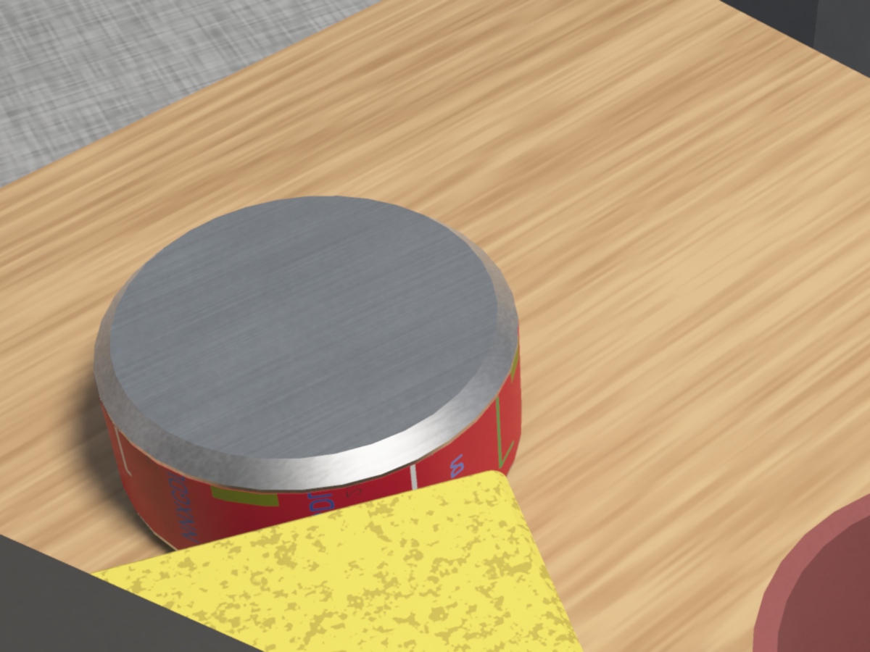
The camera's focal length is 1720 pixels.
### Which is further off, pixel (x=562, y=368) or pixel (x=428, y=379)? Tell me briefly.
It would be pixel (x=562, y=368).

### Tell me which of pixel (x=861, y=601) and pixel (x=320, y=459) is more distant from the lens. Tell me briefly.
Pixel (x=320, y=459) lies farther out.

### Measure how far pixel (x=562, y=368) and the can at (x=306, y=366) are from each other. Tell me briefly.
Straight line: 70 mm.

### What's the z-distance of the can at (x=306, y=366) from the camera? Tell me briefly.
About 330 mm.

